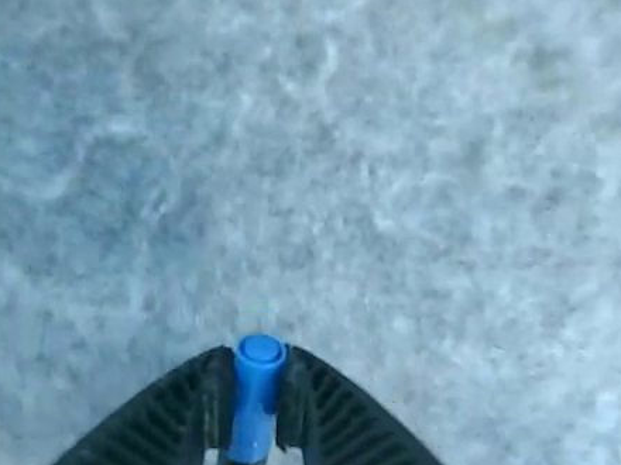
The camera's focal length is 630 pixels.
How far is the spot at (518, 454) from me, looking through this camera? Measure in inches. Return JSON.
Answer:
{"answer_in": 6.7}
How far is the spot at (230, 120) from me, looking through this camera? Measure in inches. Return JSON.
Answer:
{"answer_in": 5.0}
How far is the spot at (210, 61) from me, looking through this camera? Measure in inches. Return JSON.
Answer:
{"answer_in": 4.8}
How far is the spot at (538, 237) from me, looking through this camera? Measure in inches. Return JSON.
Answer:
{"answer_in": 5.6}
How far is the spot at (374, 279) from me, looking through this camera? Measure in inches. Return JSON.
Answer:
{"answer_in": 5.7}
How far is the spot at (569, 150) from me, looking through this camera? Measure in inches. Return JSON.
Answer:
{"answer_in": 5.3}
